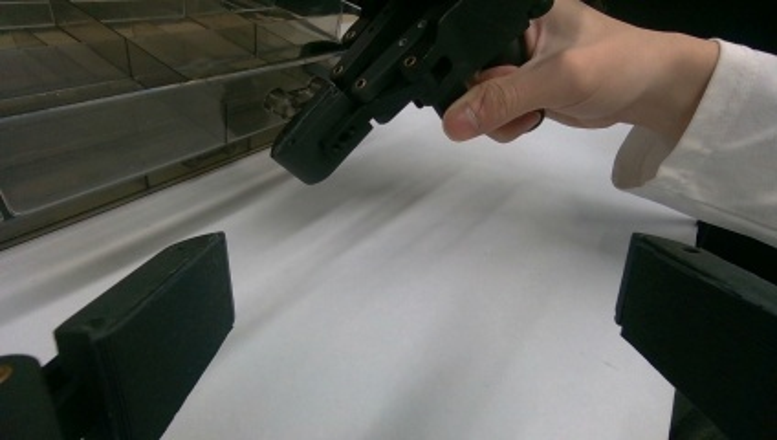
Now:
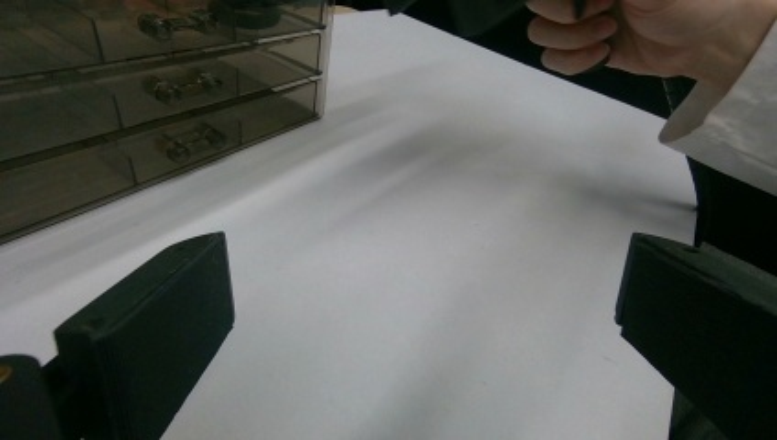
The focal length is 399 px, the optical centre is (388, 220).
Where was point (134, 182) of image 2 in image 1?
[146, 185]
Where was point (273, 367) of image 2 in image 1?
[280, 367]
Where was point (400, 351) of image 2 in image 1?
[403, 353]
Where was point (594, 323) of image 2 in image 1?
[594, 330]
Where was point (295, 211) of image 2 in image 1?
[301, 217]
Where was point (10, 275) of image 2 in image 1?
[24, 274]
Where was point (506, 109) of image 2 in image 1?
hidden
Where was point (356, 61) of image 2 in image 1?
hidden
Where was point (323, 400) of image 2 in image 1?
[328, 399]
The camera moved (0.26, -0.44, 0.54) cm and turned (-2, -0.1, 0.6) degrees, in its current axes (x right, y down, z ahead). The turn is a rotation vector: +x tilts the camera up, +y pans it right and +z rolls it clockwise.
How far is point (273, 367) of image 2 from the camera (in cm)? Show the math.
In image 1: (280, 367)
Lens distortion: small
With the camera's turn undone = (280, 367) rotated by (2, 0.1, -0.6) degrees = (284, 352)
Shift in y = 352 − 367 = -15 px
Pixels from centre = 352 − 220 = 132 px
Depth = (focal length × move down − pixels from centre × move ahead) ÷ shift = (399 × (-0.44) − 132 × 0.54) ÷ (-15) = (-175.56 − 71.28) ÷ (-15) = -246.84 ÷ (-15) = 16.5 cm
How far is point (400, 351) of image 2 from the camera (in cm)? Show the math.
In image 1: (403, 353)
Lens distortion: small
With the camera's turn undone = (403, 353) rotated by (2, 0.1, -0.6) degrees = (405, 338)
Shift in y = 338 − 351 = -13 px
Pixels from centre = 338 − 220 = 118 px
Depth = (focal length × move down − pixels from centre × move ahead) ÷ shift = (399 × (-0.44) − 118 × 0.54) ÷ (-13) = (-175.56 − 63.72) ÷ (-13) = -239.28 ÷ (-13) = 18.4 cm
